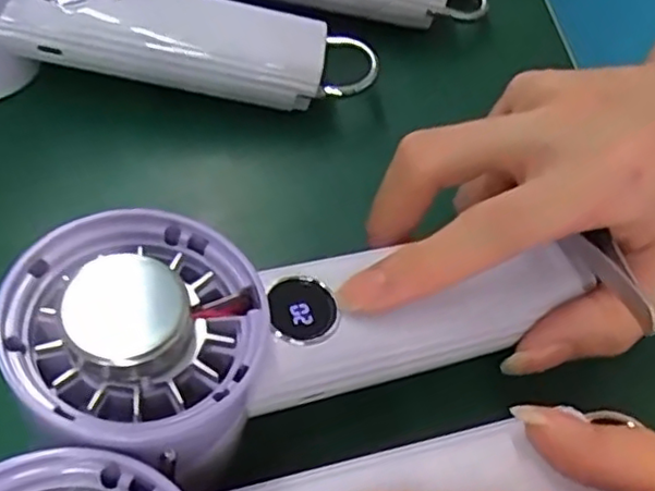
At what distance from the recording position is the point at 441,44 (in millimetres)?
334

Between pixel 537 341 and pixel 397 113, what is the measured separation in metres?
0.14

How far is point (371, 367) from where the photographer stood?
20.1 centimetres

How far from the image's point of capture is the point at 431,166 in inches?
8.36

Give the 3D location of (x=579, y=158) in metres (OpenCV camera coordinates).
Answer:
(0.073, -0.025, 0.201)

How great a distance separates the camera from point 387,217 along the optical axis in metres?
0.22

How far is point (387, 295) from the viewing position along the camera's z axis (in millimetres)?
194

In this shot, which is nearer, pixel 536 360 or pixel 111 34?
pixel 536 360

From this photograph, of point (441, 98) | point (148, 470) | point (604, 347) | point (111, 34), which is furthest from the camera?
point (441, 98)

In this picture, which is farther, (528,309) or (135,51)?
(135,51)

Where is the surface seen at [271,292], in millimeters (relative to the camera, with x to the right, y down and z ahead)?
(-15, 13, 195)

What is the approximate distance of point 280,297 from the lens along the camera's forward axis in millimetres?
195

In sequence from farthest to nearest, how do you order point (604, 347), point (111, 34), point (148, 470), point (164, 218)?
point (111, 34)
point (604, 347)
point (164, 218)
point (148, 470)

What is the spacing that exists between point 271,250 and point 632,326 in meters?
0.13

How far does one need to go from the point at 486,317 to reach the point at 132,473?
0.372 ft

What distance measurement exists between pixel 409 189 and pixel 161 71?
0.11 metres

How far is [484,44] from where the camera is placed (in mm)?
341

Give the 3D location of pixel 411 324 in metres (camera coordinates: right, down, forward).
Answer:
(0.024, 0.023, 0.201)

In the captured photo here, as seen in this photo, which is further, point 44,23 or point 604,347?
point 44,23

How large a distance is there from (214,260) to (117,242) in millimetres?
25

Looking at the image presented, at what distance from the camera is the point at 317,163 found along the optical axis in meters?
0.30

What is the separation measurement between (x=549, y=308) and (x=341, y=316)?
70mm

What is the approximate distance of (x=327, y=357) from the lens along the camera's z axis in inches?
7.51
